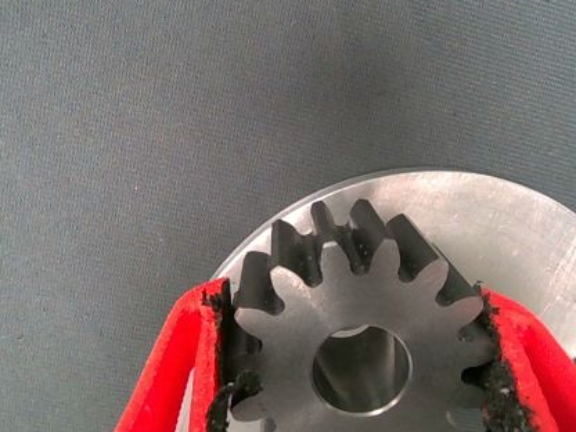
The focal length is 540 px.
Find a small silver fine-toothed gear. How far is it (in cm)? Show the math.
Pixel: (355, 312)
Edges: (247, 343), (490, 343)
Apparent size = 490 − 247 = 243 px
Physical size ≈ 3.7 cm
Distance from the camera = focal length × physical size / apparent size = 540 × 3.7 / 243 = 8.2 cm
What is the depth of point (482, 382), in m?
0.08
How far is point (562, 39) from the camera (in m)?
0.15
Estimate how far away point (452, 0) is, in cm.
14.2
